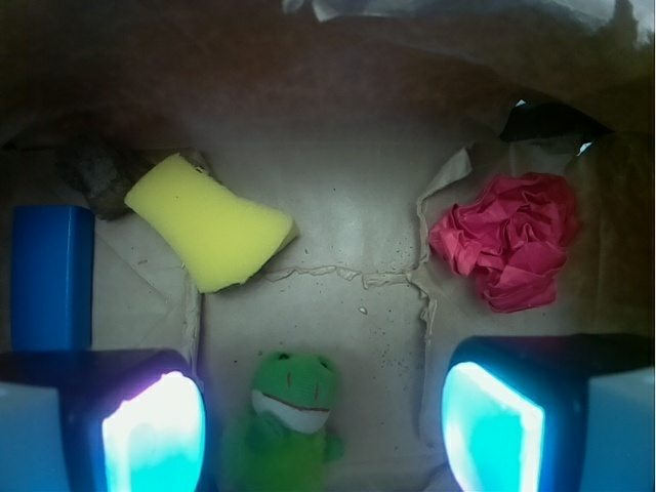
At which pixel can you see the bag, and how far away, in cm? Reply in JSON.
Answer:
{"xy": [349, 134], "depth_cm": 16.2}

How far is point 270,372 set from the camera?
5.16 inches

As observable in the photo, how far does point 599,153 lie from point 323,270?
126 mm

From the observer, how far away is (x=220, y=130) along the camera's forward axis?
157mm

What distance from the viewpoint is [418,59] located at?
12.6cm

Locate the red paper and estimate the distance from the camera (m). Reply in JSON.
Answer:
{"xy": [507, 251], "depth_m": 0.125}

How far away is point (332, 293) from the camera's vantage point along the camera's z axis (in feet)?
0.53

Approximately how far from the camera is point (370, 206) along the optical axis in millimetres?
162

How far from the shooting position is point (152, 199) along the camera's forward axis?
12.4 centimetres

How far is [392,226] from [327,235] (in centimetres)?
3.1

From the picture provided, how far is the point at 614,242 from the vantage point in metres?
0.13

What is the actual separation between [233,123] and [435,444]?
0.585 ft

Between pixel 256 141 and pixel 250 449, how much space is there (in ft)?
0.43

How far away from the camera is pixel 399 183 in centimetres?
16.3

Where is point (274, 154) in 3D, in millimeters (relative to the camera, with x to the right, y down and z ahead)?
(-18, -46, 162)

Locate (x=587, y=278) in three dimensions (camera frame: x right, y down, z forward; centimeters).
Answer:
(12.2, 1.2, 14.1)
